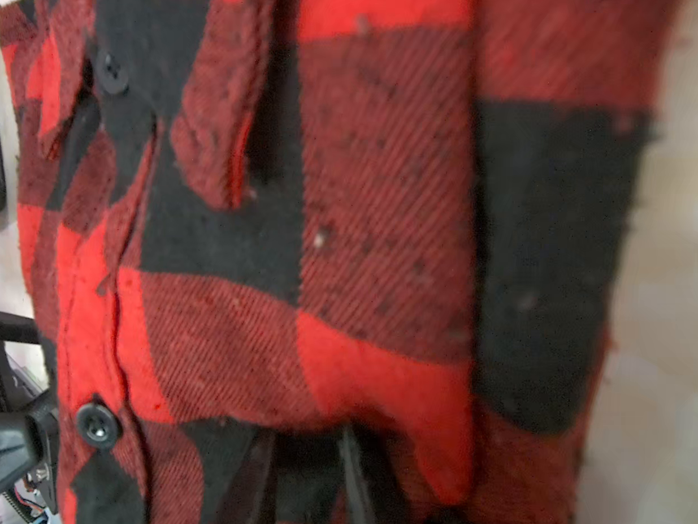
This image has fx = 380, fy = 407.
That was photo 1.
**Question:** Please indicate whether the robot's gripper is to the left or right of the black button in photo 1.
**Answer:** right

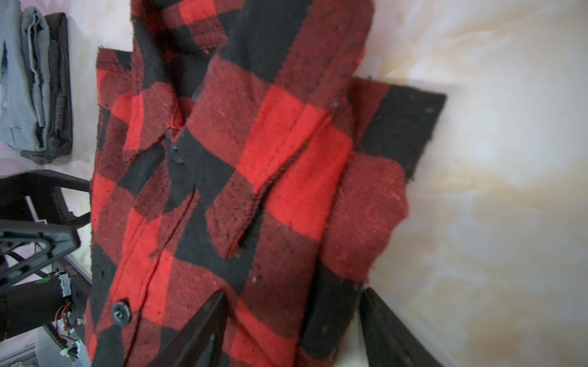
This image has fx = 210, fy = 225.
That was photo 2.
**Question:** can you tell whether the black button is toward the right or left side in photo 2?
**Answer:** left

